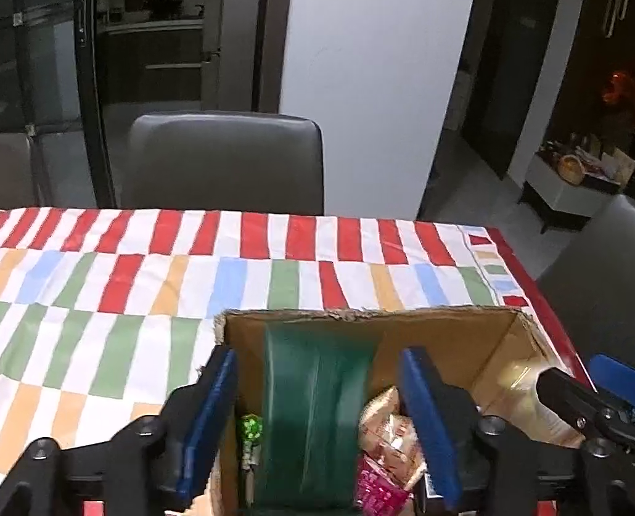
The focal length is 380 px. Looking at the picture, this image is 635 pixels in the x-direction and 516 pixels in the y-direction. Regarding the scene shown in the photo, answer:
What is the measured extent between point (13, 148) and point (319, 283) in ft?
2.083

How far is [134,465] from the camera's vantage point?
66 millimetres

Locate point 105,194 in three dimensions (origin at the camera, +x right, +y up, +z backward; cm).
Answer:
(-93.6, 28.0, -147.3)

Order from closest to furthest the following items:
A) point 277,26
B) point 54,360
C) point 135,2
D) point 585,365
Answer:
point 54,360 → point 585,365 → point 277,26 → point 135,2

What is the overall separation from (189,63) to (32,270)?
9.671ft

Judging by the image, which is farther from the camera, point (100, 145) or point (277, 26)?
point (100, 145)

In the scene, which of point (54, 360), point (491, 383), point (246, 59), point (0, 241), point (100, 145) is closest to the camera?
point (491, 383)

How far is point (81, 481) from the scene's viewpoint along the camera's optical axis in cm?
6.4

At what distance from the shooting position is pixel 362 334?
257mm

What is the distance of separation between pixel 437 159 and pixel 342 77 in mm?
1786

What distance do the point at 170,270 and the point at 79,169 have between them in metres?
1.378

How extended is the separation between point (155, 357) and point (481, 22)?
3.624m

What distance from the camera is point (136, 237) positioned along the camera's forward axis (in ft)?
1.673

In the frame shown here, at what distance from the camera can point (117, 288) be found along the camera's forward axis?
1.414ft

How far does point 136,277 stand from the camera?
17.73 inches

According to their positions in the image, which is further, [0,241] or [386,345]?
[0,241]

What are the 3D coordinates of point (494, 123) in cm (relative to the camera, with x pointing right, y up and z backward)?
(146.1, 111.2, -275.6)

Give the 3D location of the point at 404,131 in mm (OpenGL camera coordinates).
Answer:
(318, 461, -1305)

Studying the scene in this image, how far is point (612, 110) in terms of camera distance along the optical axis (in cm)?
184.8

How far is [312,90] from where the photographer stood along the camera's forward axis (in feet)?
3.889

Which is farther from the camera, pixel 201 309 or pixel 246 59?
pixel 246 59

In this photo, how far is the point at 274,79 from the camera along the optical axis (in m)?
1.155

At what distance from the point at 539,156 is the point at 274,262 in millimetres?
2287
